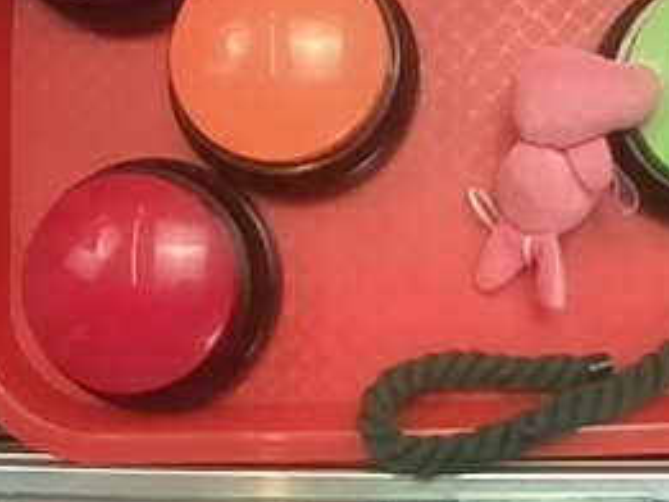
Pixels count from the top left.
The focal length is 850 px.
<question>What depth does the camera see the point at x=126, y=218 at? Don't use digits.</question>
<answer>twenty-eight centimetres</answer>
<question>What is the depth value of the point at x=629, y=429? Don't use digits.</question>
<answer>twenty-seven centimetres</answer>
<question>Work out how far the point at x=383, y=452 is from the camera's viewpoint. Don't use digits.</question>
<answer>twenty-eight centimetres</answer>
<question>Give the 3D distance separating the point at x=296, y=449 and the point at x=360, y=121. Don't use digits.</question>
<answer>eleven centimetres</answer>
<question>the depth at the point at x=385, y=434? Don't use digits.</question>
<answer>twenty-eight centimetres</answer>
